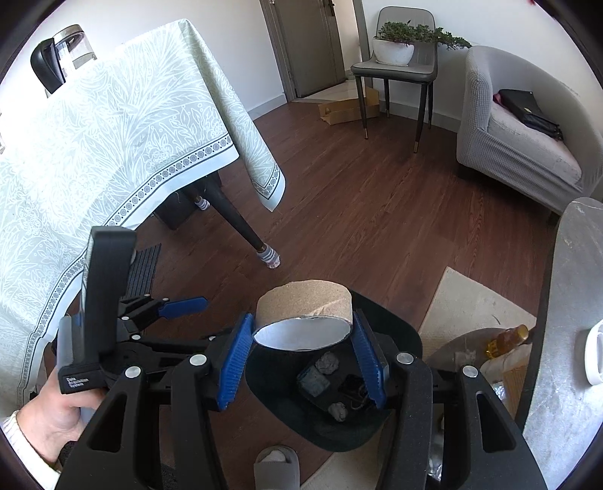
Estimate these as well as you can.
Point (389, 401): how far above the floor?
Roughly 534 millimetres.
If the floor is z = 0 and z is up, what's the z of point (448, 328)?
Roughly 0 millimetres.
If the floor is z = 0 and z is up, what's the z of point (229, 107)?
Roughly 529 millimetres.
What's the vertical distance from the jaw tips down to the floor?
Roughly 492 millimetres.
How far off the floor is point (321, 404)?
Roughly 16 millimetres.
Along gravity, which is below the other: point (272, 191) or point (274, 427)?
Point (274, 427).
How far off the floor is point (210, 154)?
Roughly 474 millimetres.
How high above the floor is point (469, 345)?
Roughly 135 millimetres.
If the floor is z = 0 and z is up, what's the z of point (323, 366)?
Roughly 34 millimetres.
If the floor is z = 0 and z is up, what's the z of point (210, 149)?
Roughly 481 millimetres.
